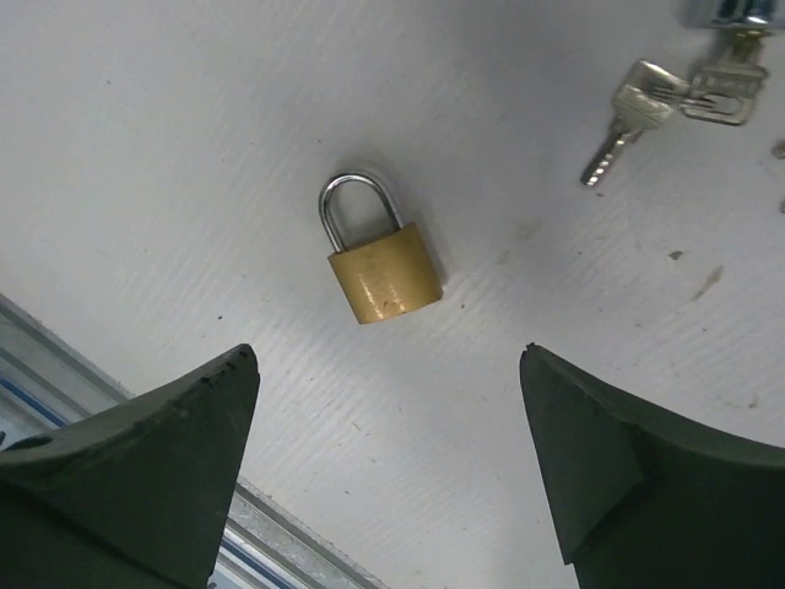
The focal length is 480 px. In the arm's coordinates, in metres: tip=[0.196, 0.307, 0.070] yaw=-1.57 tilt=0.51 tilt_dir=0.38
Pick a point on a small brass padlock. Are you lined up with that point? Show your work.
Small brass padlock: pixel (388, 279)
Going straight down, the gripper lands at: (410, 304)
Offset right in the image: about -0.009 m
Offset up in the image: about 0.010 m
Image right, in the arm's axes = (cos(yaw), sin(yaw)) = (cos(-1.57), sin(-1.57)) = (0.001, -1.000)
Image up, in the arm's axes = (-sin(yaw), cos(yaw)) = (1.000, 0.001)
Move = offset right * image right + offset up * image up = -0.009 * (0.001, -1.000) + 0.010 * (1.000, 0.001) = (0.010, 0.009) m
Goal = tip + move = (0.196, 0.307) + (0.010, 0.009) = (0.206, 0.316) m
Length of the move = sqrt(0.010^2 + 0.009^2) = 0.013 m
Lined up (within 0.02 m)? 0.013 < 0.02, so yes
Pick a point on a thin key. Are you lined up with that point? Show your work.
Thin key: pixel (731, 82)
Going straight down, the gripper lands at: (410, 304)
Offset right in the image: about 0.095 m
Offset up in the image: about 0.079 m
Image right, in the arm's axes = (cos(yaw), sin(yaw)) = (cos(-1.57), sin(-1.57)) = (0.001, -1.000)
Image up, in the arm's axes = (-sin(yaw), cos(yaw)) = (1.000, 0.001)
Move = offset right * image right + offset up * image up = 0.095 * (0.001, -1.000) + 0.079 * (1.000, 0.001) = (0.079, -0.095) m
Goal = tip + move = (0.196, 0.307) + (0.079, -0.095) = (0.275, 0.212) m
Length of the move = sqrt(0.079^2 + (-0.095)^2) = 0.124 m
Lined up (within 0.02 m)? 0.124 >= 0.02, so no
